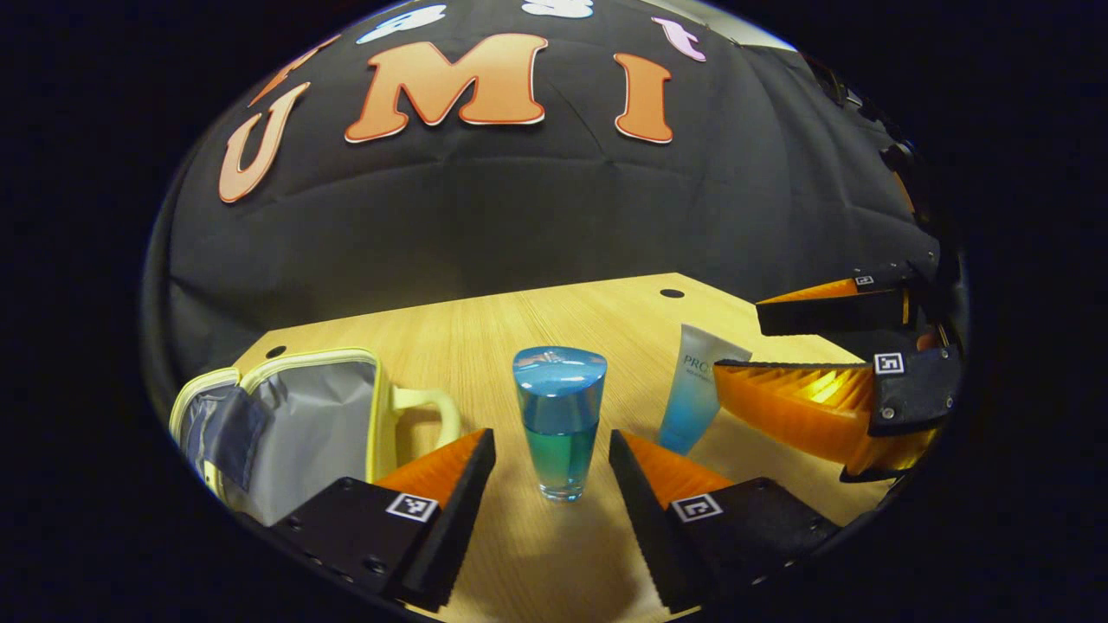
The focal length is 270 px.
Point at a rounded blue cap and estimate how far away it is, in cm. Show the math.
Pixel: (560, 421)
Endpoints: (517, 390), (602, 390)
Span in pixels = 602 - 517 = 85 px
Physical span ≈ 3.3 cm
Depth = focal length * physical span / span in pixels = 270 * 3.3 / 85 = 10.5 cm
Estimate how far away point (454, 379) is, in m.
0.298
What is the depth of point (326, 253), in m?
0.386
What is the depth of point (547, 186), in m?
0.471
